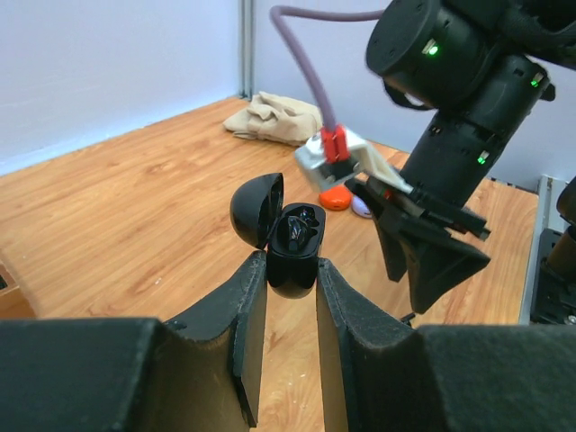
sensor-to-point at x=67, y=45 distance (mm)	566
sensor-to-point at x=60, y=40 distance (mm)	554
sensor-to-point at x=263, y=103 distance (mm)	770
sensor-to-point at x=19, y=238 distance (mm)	428
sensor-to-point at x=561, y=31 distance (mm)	203
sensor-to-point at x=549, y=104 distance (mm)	618
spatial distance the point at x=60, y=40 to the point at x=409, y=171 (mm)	595
